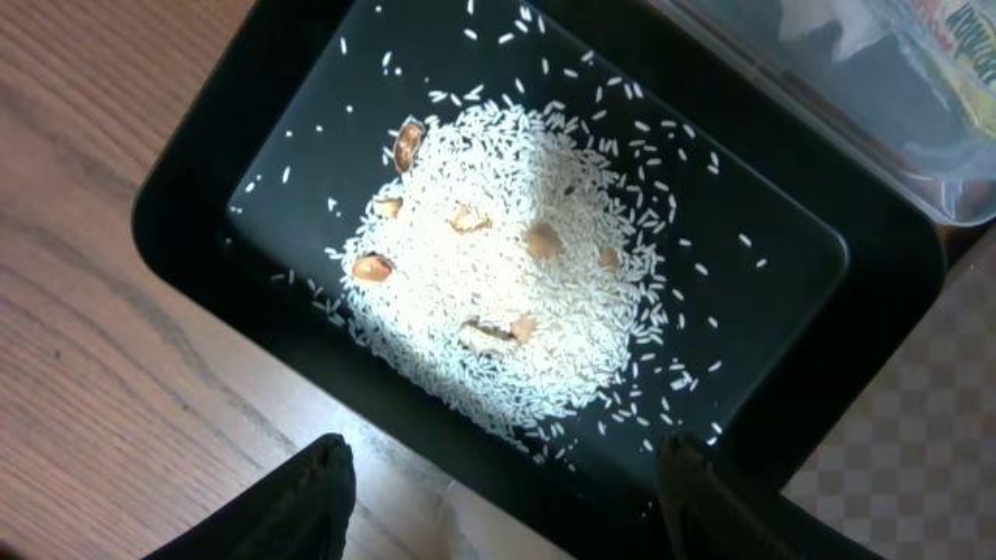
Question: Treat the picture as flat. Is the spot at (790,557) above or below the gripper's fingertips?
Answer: below

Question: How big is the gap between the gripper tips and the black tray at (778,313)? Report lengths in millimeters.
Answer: 188

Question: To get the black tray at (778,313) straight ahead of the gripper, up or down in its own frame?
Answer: down

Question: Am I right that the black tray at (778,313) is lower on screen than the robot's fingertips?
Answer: no

